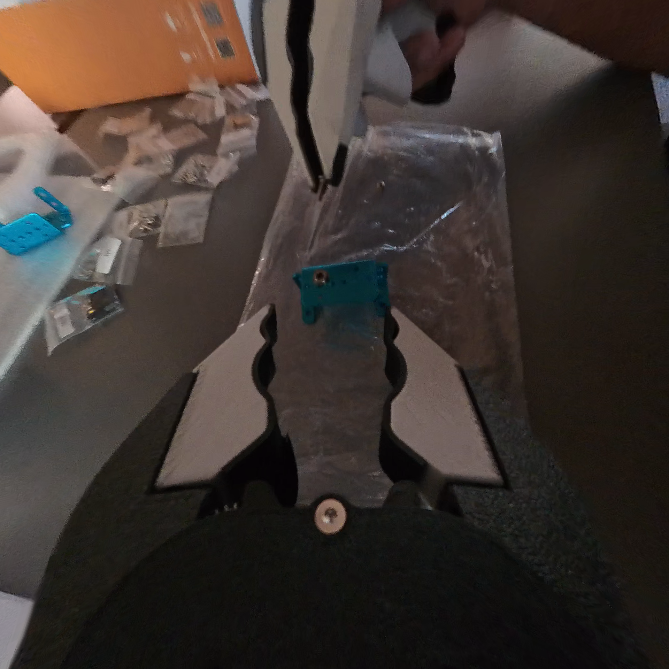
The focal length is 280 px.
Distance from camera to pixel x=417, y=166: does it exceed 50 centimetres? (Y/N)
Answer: N
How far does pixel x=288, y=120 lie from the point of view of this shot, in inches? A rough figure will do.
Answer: 5
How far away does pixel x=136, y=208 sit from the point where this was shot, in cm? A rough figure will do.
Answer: 25
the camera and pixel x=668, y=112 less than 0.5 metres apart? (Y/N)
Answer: Y
